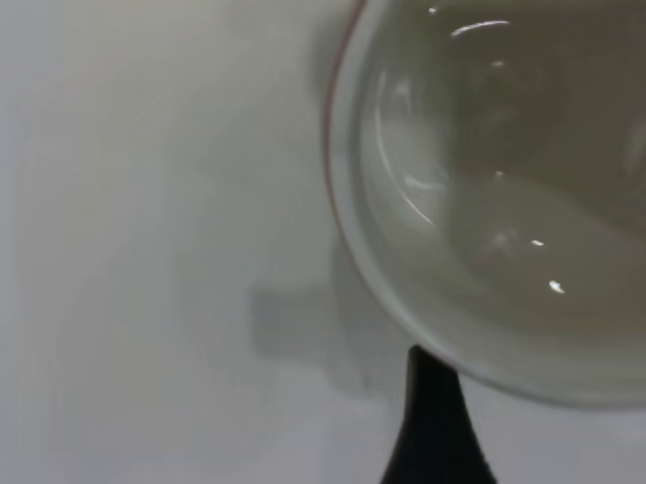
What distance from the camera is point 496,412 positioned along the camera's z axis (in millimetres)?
228

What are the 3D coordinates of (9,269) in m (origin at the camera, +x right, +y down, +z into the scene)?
(-0.121, 0.008, 0.236)

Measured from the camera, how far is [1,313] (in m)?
0.24

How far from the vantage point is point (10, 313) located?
0.24 metres

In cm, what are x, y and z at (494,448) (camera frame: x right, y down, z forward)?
(6.0, 7.3, 22.9)

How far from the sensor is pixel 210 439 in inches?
9.59

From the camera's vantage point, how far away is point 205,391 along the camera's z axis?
239 millimetres

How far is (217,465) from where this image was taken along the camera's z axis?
0.25 m

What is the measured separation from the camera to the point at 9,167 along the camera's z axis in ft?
0.73

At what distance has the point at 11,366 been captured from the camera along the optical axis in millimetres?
246

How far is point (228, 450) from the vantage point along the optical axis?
0.24 m

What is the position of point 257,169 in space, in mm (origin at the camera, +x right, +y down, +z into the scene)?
(-25, -28, 215)
